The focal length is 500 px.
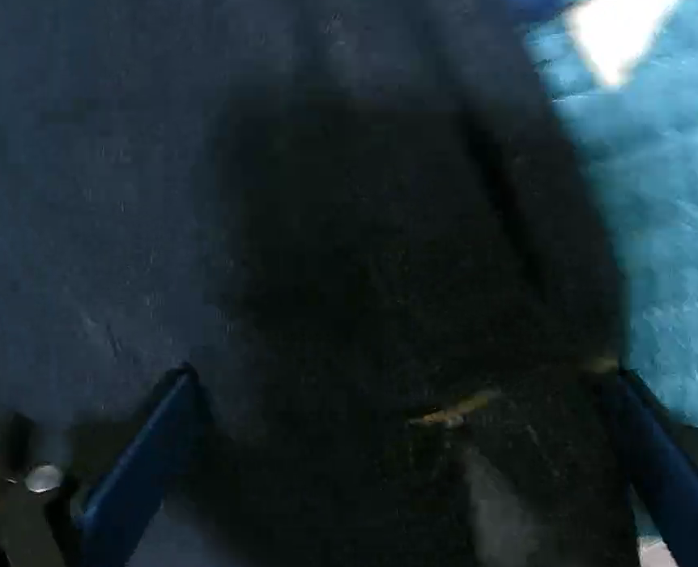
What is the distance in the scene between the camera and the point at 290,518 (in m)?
0.13

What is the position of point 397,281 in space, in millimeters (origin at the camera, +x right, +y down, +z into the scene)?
(12, 0, 123)

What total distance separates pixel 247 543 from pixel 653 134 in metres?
0.16

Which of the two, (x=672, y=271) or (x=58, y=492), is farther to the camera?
(x=672, y=271)

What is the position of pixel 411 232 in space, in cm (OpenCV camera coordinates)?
(1.5, -1.3, 12.2)

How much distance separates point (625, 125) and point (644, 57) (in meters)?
0.02

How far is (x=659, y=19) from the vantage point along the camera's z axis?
103mm

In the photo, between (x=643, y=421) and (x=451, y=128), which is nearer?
(x=643, y=421)

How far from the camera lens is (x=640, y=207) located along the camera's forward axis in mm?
110

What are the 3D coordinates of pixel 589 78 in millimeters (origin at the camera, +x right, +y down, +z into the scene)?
(64, -54, 114)

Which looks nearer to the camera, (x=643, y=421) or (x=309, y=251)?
(x=643, y=421)

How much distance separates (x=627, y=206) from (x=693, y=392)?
5.3cm

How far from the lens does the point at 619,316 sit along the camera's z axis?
0.11 meters

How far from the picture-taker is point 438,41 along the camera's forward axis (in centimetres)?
12.0

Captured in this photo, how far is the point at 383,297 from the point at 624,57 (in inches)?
3.62

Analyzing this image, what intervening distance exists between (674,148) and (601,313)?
47 mm

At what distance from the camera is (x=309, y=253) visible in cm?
13.0

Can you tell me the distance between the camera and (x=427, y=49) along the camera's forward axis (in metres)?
0.12

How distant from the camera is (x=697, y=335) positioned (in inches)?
4.10

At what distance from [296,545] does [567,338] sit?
0.09 m

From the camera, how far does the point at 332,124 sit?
5.04 inches
